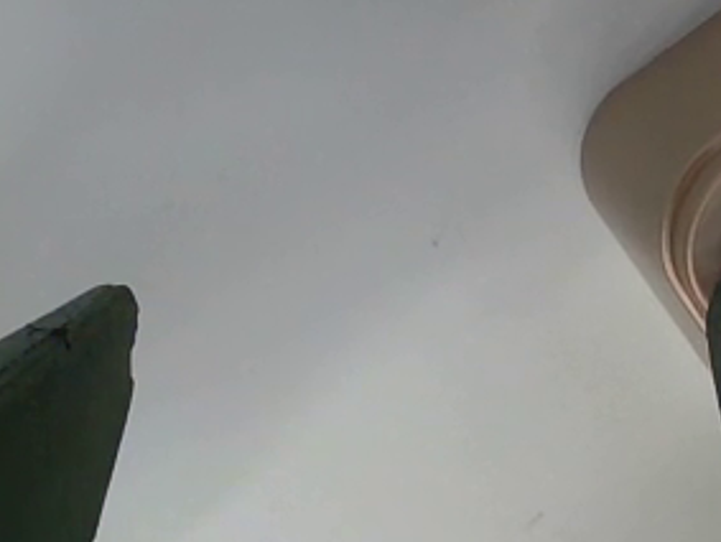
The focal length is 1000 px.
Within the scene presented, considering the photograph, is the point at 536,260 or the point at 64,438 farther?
the point at 536,260

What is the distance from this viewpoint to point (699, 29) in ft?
0.728

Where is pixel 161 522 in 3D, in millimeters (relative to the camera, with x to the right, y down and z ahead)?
(-50, 63, 261)

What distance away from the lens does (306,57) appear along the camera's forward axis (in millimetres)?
219

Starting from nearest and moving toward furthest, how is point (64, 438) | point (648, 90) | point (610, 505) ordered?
1. point (64, 438)
2. point (648, 90)
3. point (610, 505)

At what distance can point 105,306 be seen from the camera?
140 millimetres

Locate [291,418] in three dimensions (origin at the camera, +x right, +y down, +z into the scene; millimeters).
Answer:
(-17, 36, 253)

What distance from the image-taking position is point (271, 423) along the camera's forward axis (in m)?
0.253

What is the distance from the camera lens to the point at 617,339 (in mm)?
254

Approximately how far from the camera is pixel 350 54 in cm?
22.0

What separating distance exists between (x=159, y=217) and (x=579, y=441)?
12.3 cm

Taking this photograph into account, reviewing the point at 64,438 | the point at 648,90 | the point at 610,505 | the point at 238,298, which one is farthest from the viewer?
the point at 610,505

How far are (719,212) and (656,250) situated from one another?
39 millimetres

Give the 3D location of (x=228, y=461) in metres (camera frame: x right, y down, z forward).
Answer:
(-0.033, 0.047, 0.256)

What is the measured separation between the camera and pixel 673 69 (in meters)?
0.214

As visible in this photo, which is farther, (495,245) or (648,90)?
(495,245)

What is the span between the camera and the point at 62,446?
0.408ft

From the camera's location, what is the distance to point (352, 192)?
232 millimetres

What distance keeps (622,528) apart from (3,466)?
0.679 feet

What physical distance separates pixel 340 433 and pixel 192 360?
0.138 ft

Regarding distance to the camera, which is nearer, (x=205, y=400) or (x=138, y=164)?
(x=138, y=164)

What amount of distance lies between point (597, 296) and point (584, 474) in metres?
0.052
